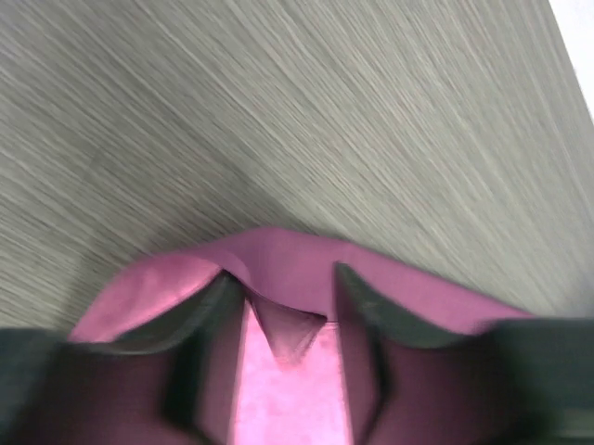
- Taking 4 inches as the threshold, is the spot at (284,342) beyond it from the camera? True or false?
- True.
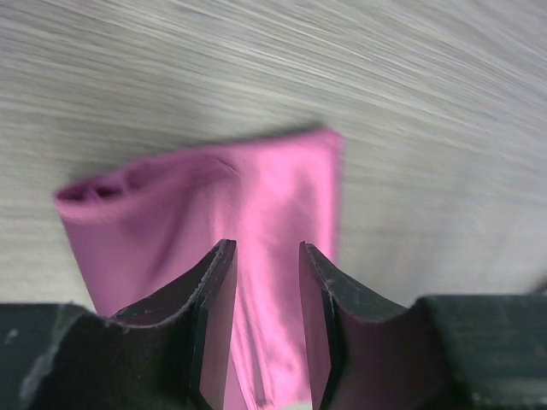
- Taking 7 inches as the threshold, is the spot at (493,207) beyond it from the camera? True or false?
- True.
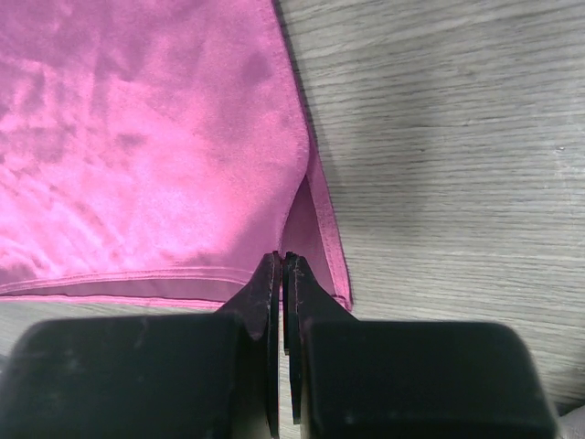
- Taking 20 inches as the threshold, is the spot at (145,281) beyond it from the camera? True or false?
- False.
